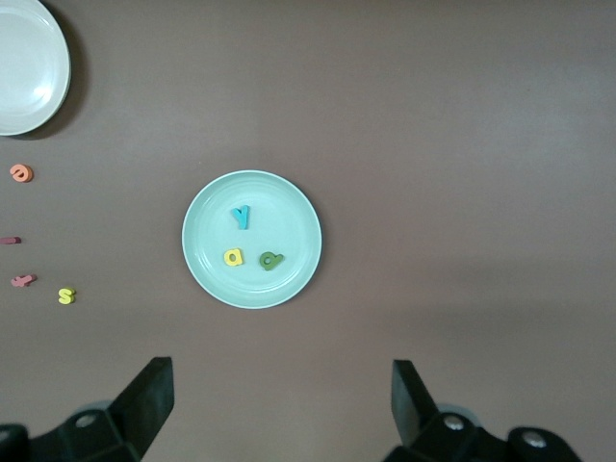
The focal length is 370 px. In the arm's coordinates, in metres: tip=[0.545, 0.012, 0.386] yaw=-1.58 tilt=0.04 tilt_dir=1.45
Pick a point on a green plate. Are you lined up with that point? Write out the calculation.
Green plate: pixel (290, 206)
Going straight down, the gripper lands at: (311, 245)
Gap right in the image ≈ -0.031 m
Gap up in the image ≈ 0.056 m
Image right, in the arm's axes = (cos(yaw), sin(yaw)) = (cos(-1.58), sin(-1.58)) = (-0.009, -1.000)
Image up, in the arm's axes = (-sin(yaw), cos(yaw)) = (1.000, -0.009)
Move = gap right × image right + gap up × image up = -0.031 × (-0.009, -1.000) + 0.056 × (1.000, -0.009) = (0.056, 0.030) m
Target = tip + move = (0.545, 0.012) + (0.056, 0.030) = (0.601, 0.042) m
Length of the move = √(0.056² + 0.030²) = 0.064 m
Lined up (within 0.02 m)? 0.064 ≥ 0.02, so no
